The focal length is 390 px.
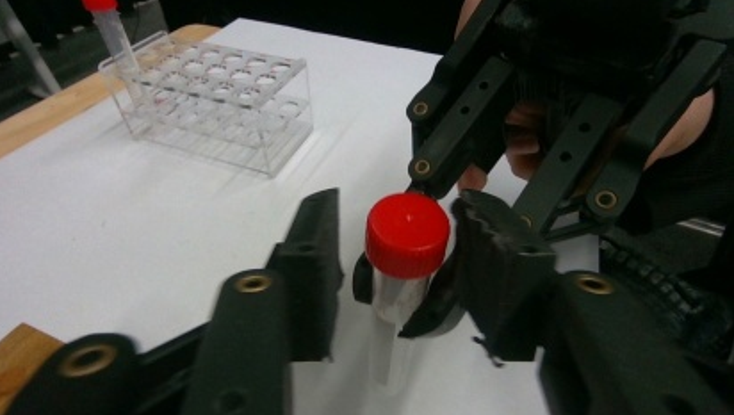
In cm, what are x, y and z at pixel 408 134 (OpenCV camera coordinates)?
(4.1, -7.1, 37.8)

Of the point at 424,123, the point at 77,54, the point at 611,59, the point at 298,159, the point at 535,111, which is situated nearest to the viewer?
the point at 611,59

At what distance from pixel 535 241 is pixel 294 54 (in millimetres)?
487

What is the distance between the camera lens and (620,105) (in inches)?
4.43

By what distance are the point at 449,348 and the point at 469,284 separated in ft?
0.519

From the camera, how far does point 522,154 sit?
0.592 ft

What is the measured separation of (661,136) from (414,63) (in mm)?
410

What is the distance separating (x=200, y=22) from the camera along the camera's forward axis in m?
1.344

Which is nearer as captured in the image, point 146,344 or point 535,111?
point 535,111

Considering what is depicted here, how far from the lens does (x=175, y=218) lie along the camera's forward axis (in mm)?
300

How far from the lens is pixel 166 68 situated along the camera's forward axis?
32.5cm

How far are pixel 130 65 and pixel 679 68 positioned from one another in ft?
1.192

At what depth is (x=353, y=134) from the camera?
0.378 meters

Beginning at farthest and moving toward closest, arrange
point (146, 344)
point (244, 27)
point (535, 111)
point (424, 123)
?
point (244, 27) → point (146, 344) → point (535, 111) → point (424, 123)

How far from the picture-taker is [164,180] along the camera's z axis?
1.077 feet

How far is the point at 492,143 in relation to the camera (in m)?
0.157

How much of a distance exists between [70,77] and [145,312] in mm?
1909

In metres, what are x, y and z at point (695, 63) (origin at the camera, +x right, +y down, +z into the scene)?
(0.088, -0.038, 0.103)

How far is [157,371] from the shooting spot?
2.46 inches

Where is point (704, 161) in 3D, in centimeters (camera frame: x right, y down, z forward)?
(15.4, -2.1, 17.6)

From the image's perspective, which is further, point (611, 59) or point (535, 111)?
point (535, 111)

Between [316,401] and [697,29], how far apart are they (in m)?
0.220

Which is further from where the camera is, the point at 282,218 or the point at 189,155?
the point at 189,155
